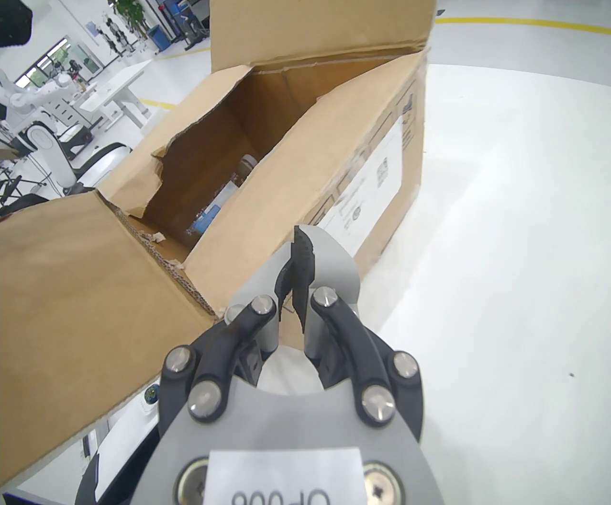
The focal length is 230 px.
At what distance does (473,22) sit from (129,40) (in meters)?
6.859

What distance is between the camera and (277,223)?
0.141m

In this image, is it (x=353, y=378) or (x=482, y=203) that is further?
(x=482, y=203)

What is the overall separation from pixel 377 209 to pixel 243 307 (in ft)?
0.532

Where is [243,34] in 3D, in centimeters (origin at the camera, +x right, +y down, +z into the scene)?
(-7.8, -27.3, 26.2)

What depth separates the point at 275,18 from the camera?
22.5 centimetres

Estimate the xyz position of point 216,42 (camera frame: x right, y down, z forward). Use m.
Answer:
(-0.127, -0.299, 0.297)

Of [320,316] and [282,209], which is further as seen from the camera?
[282,209]

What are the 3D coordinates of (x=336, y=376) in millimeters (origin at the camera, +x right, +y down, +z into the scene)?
(10, 43, 80)

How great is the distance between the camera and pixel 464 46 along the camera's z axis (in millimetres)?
1335

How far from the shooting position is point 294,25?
0.213 meters

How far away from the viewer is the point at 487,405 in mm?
181

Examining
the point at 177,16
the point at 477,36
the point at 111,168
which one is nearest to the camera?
the point at 477,36

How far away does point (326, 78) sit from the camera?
0.222m

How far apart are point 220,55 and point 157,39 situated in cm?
685.7

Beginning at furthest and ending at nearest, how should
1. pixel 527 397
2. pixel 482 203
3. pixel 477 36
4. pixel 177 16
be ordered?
pixel 177 16 > pixel 477 36 > pixel 482 203 > pixel 527 397

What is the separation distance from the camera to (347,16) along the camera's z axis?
17.9 centimetres

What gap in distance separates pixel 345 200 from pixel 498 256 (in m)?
0.182

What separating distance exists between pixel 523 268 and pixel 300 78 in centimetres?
29.8

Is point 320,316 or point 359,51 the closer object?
point 320,316

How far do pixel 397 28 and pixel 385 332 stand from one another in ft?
0.867

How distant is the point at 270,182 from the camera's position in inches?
6.81

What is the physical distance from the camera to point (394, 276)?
257 mm
